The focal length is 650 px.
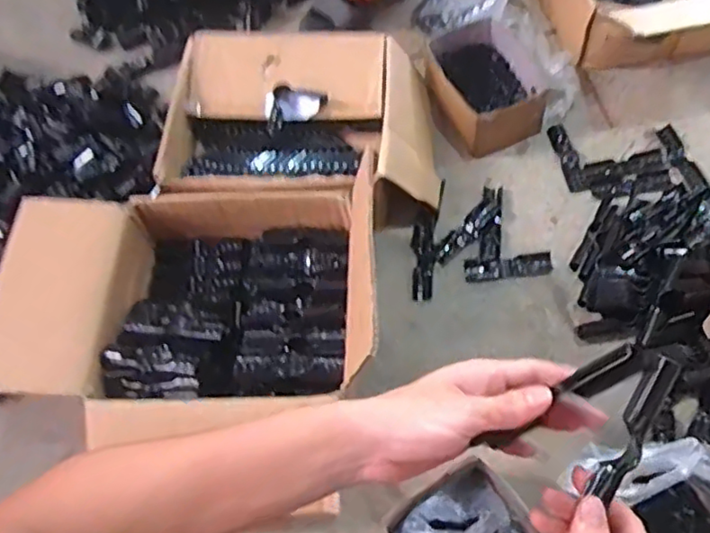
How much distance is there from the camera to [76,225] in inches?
34.50

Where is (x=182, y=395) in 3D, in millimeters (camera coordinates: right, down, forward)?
(-209, 157, 802)

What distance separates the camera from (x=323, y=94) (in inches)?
39.25

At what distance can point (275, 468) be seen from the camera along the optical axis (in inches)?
16.68

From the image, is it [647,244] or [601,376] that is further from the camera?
[647,244]

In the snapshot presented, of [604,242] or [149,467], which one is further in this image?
[604,242]

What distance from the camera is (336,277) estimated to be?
89.6 centimetres

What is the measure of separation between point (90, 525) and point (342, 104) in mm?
737

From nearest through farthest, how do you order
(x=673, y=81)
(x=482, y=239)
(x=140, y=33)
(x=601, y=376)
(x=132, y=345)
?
(x=601, y=376) < (x=132, y=345) < (x=482, y=239) < (x=673, y=81) < (x=140, y=33)

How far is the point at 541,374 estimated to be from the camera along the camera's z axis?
44.7 centimetres

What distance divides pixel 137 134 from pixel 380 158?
461 mm

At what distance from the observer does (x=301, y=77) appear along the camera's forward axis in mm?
1016

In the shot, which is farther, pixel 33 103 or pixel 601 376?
pixel 33 103

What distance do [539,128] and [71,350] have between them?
2.506ft

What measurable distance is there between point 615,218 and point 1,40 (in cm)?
123.0

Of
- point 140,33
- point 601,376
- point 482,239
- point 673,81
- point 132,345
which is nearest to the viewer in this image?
point 601,376

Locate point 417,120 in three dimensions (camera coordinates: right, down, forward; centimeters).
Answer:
(10.2, -23.7, 104.2)

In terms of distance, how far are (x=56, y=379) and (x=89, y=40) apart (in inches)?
29.07

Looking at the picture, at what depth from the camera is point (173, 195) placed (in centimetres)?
91.5

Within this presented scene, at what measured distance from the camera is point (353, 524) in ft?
2.555

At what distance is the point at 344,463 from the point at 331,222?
1.766ft

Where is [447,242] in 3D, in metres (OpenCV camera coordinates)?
(0.141, -0.036, 0.972)

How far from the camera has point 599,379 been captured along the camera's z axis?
39.8 centimetres
